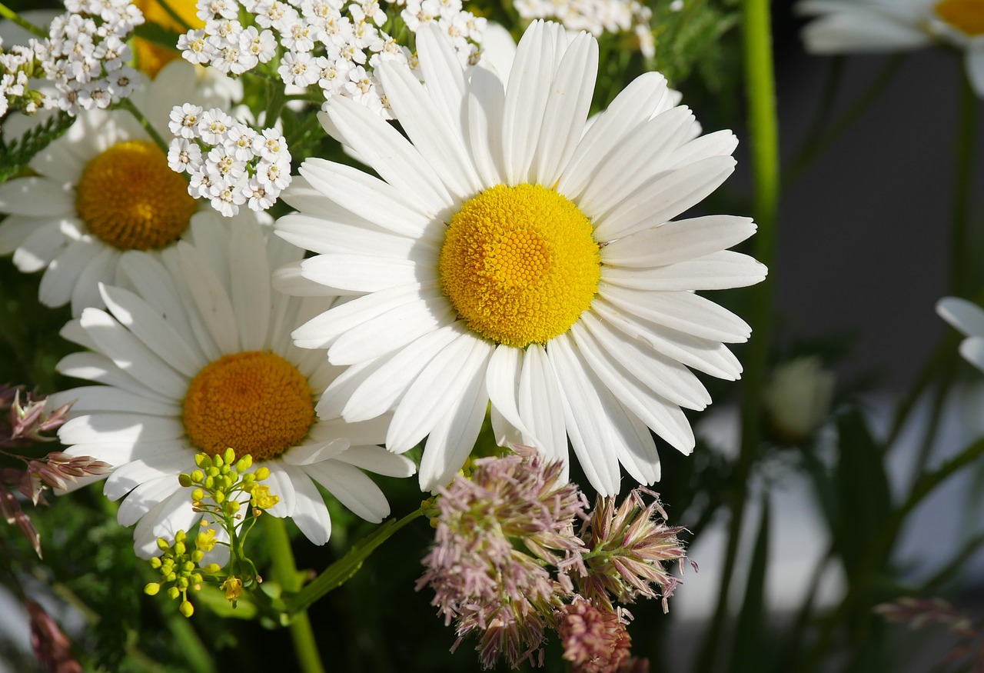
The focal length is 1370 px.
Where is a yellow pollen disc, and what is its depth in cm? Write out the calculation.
Position in the image: (520, 264)
Endpoints: (495, 186), (544, 341)
Span in pixels = sqrt((544 - 495)**2 + (341 - 186)**2) = 163 px
Real span ~ 1.8 cm
Distance = focal length * real span / span in pixels = 1370 * 1.8 / 163 = 15.1 cm
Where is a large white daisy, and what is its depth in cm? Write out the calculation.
Position in the image: (520, 261)
Endpoints: (300, 171), (741, 341)
Span in pixels = sqrt((741 - 300)**2 + (341 - 171)**2) = 473 px
Real span ~ 5.0 cm
Distance = focal length * real span / span in pixels = 1370 * 5.0 / 473 = 14.5 cm
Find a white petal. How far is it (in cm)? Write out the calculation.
Position in the image: (692, 274)
Endpoints: (603, 279), (766, 270)
Span in pixels = sqrt((766 - 603)**2 + (279 - 270)**2) = 163 px
Real span ~ 1.7 cm
Distance = focal length * real span / span in pixels = 1370 * 1.7 / 163 = 14.3 cm
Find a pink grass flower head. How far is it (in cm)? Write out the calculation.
Position in the image: (629, 551)
Endpoints: (613, 611), (646, 488)
Span in pixels = sqrt((646 - 613)**2 + (611 - 488)**2) = 127 px
Real span ~ 1.2 cm
Distance = focal length * real span / span in pixels = 1370 * 1.2 / 127 = 12.9 cm
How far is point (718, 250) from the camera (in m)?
0.140
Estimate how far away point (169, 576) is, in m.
0.133
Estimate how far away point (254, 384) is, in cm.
15.4
